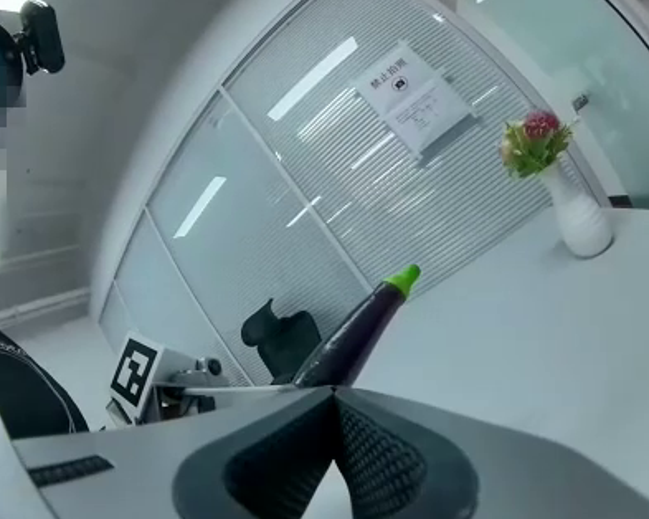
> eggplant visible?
yep
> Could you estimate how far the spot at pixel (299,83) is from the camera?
The distance from the camera to the spot at pixel (299,83) is 1.19 m.
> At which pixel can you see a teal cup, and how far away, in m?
The camera can't see the teal cup from here.
